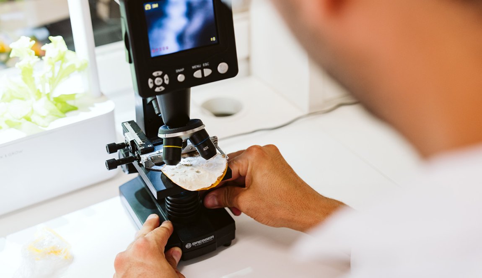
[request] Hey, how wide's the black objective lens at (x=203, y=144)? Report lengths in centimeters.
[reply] 2.1 centimeters
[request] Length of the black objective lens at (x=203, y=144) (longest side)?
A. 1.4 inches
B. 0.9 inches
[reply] A. 1.4 inches
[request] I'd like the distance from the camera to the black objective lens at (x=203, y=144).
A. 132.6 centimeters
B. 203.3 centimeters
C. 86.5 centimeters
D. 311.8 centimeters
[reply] C. 86.5 centimeters
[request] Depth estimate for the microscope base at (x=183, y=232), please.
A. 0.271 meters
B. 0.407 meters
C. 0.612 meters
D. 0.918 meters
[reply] D. 0.918 meters
